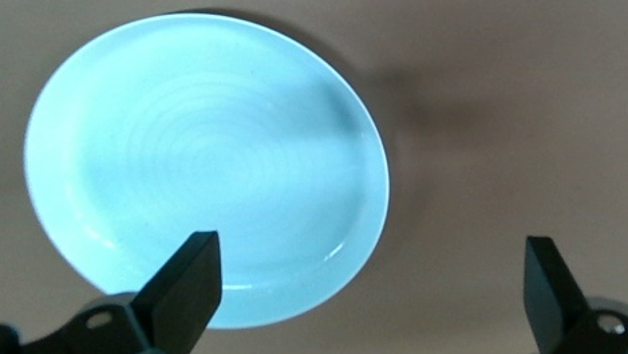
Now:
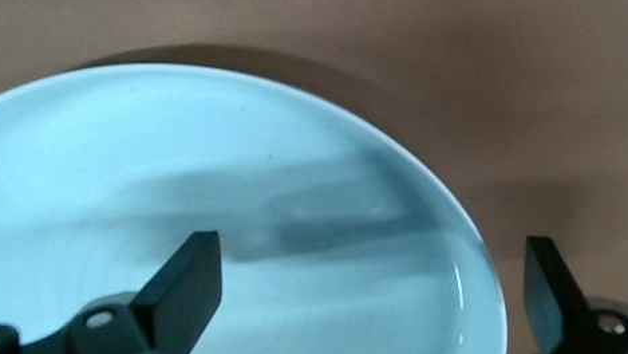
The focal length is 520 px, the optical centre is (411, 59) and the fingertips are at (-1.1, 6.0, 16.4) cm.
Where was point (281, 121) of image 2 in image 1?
[262, 53]
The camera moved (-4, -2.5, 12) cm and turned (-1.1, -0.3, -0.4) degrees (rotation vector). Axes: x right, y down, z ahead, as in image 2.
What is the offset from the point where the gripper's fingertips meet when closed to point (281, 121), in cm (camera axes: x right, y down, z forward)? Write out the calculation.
Match in image 1: (262, 53)
Lens distortion: small
Corrected for the turn = (262, 53) rotated by (1.1, 0.3, 0.4) degrees = (265, 42)
Parallax in y = 42 − 121 = -79 px
Pixels from centre = 42 − 59 = -17 px
Depth = (focal length × move down − pixels from centre × move ahead) / parallax = (520 × (-2.5) − (-17) × 12) / (-79) = (-1300 − (-204)) / (-79) = -1096 / (-79) = 13.9 cm
Right of the camera = (x − centre x) × depth / focal length = (281 − 411) × 13.9 / 520 = -3.5 cm
Down from the camera = (y − centre y) × depth / focal length = (121 − 59) × 13.9 / 520 = 1.7 cm
Offset = (right, down, depth) − fingertips = (-3.5, 1.7, 13.9) − (-1.1, 6.0, 16.4) = (-2.4, -4.3, -2.5) cm
Would closing now pinch that exact spot? no
